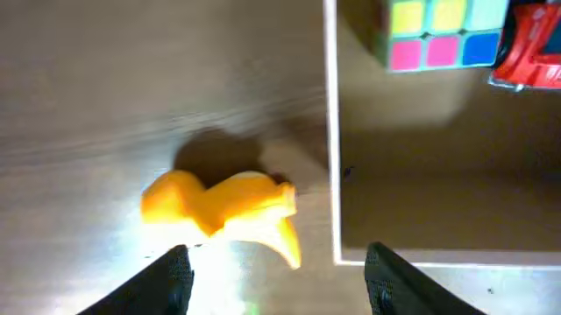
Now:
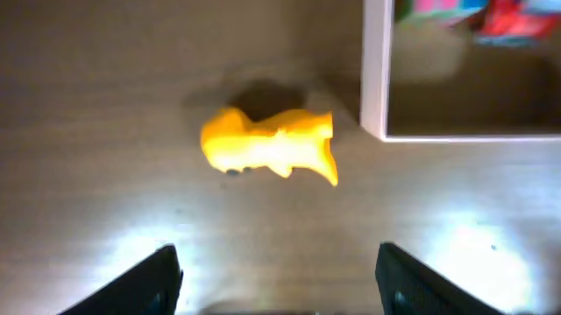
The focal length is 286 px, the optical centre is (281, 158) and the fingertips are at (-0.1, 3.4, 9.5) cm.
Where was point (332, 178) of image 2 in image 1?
[294, 260]
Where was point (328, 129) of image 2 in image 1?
[286, 209]
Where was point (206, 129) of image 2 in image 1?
[144, 206]
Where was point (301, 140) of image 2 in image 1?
[256, 222]
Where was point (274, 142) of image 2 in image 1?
[224, 230]
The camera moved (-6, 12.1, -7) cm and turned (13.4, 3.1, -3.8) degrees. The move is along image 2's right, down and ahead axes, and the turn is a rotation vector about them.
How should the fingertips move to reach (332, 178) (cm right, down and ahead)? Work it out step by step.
In image 1: (294, 260)
Lens distortion: small
Corrected for the turn = (294, 260) rotated by (-13.4, -3.1, 3.8) degrees = (269, 344)
Shift in y = 344 - 178 = 166 px
Pixels from centre = 344 - 158 = 186 px
Depth = (focal length * move down - pixels from centre * move ahead) / shift = (286 * 12.1 - 186 * (-7)) / 166 = (3460.6 - (-1302)) / 166 = 4762.6 / 166 = 28.7 cm
Right of the camera = (x - centre x) * depth / focal length = (332 - 281) * 28.7 / 286 = 5.1 cm
Down from the camera = (y - centre y) * depth / focal length = (178 - 158) * 28.7 / 286 = 2.0 cm
Offset = (right, down, depth) - fingertips = (5.1, 2.0, 28.7) - (-0.1, 3.4, 9.5) = (5.2, -1.4, 19.2) cm
Would closing now pinch that exact spot? no
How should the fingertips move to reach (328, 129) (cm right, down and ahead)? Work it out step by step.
In image 1: (286, 209)
Lens distortion: small
Corrected for the turn = (286, 209) rotated by (-13.4, -3.1, 3.8) degrees = (264, 282)
Shift in y = 282 - 129 = 153 px
Pixels from centre = 282 - 158 = 124 px
Depth = (focal length * move down - pixels from centre * move ahead) / shift = (286 * 12.1 - 124 * (-7)) / 153 = (3460.6 - (-868)) / 153 = 4328.6 / 153 = 28.3 cm
Right of the camera = (x - centre x) * depth / focal length = (328 - 281) * 28.3 / 286 = 4.7 cm
Down from the camera = (y - centre y) * depth / focal length = (129 - 158) * 28.3 / 286 = -2.9 cm
Offset = (right, down, depth) - fingertips = (4.7, -2.9, 28.3) - (-0.1, 3.4, 9.5) = (4.8, -6.3, 18.8) cm
Would closing now pinch that exact spot? no
